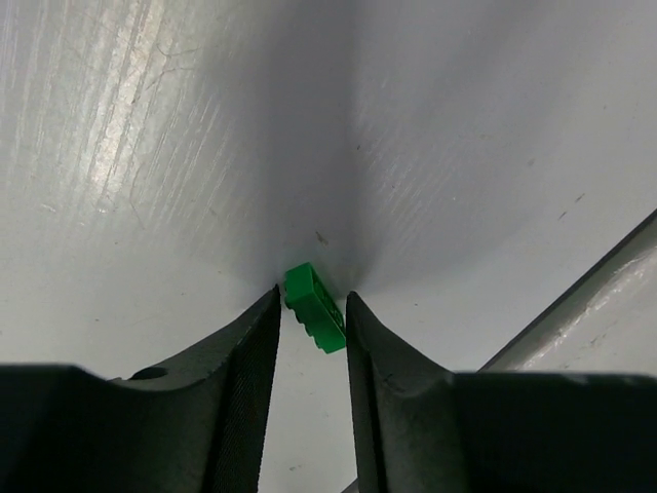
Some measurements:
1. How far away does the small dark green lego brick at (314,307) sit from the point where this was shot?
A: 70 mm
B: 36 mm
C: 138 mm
C
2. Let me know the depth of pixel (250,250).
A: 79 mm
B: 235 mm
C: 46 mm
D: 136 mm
D
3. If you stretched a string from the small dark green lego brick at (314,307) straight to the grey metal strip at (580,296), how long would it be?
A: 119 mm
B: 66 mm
A
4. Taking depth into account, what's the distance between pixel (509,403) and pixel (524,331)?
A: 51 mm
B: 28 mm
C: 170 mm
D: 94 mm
C
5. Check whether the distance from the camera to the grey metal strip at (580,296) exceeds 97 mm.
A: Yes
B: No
A
